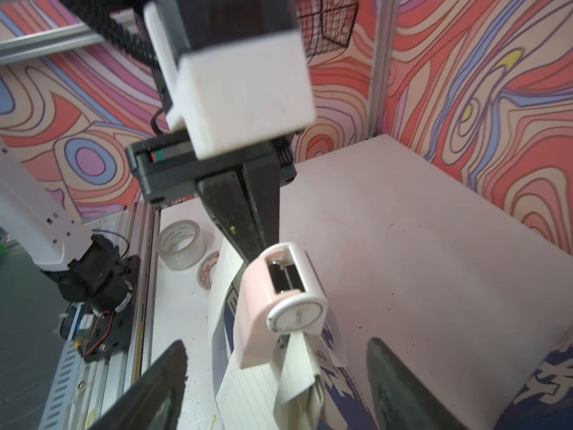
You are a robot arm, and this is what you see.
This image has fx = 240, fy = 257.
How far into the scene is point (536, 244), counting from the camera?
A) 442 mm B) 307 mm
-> A
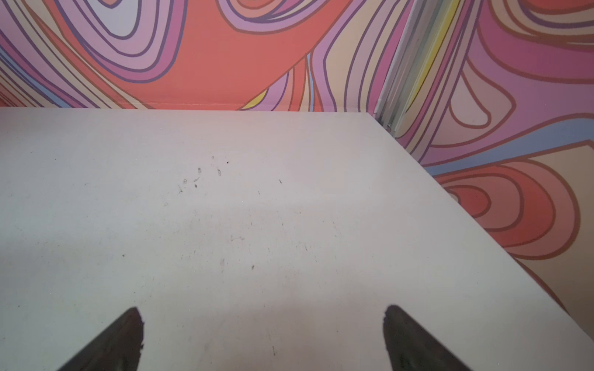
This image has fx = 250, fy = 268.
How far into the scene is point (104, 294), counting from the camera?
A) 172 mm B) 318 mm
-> A
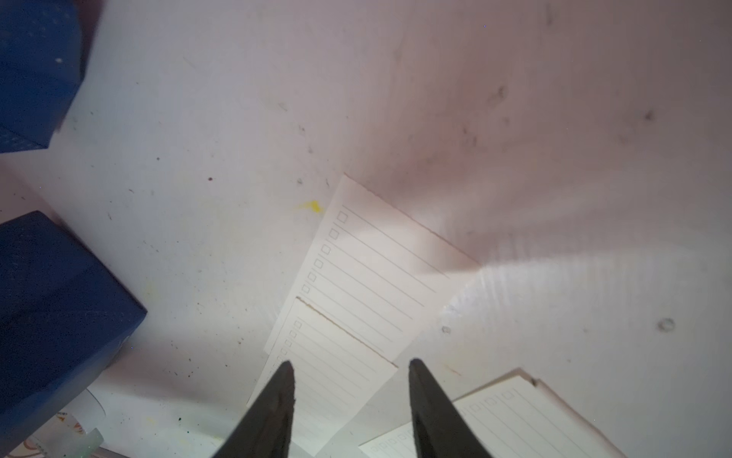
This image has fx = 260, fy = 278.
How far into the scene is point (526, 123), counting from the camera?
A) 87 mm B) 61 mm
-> A
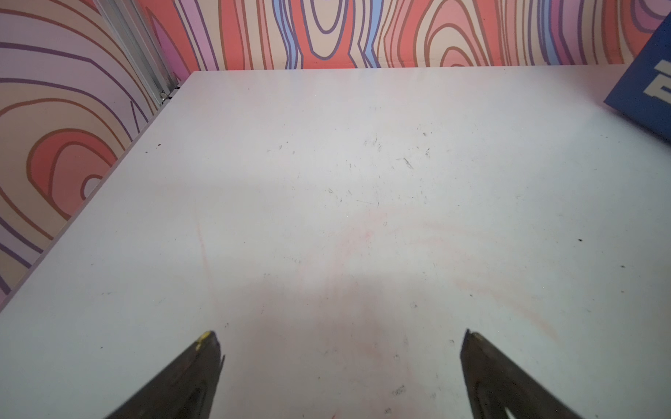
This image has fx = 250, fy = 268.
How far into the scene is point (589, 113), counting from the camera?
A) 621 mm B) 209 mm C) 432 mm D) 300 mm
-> D
